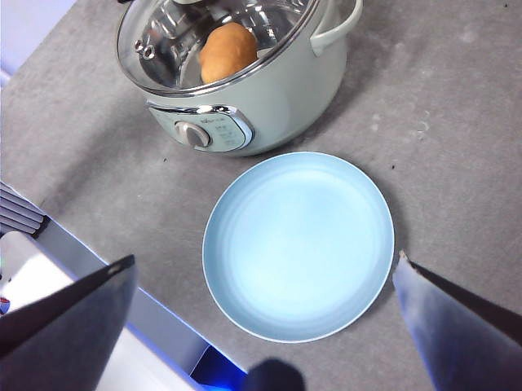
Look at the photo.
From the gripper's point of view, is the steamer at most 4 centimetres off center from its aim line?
Yep.
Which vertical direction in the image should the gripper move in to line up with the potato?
Up.
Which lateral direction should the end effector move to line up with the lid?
Left.
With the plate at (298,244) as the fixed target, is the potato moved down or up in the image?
Down.
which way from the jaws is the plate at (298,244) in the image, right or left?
Right.
